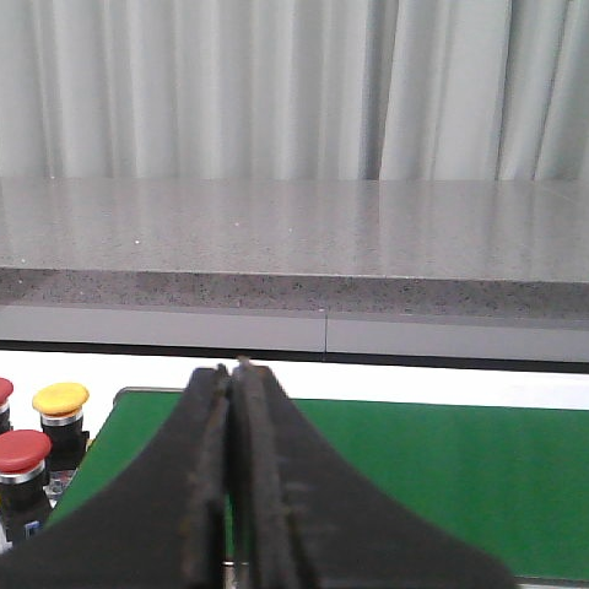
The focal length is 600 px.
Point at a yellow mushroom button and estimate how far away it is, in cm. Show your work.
Pixel: (64, 398)
Endpoints: (33, 399), (87, 399)
Size in pixels = 87 - 33 = 54 px
Real size ≈ 3.6 cm
Depth = focal length · real size / size in pixels = 600 · 3.6 / 54 = 40.0 cm
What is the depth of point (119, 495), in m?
0.072
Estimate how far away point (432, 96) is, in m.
1.168
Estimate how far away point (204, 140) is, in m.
1.183
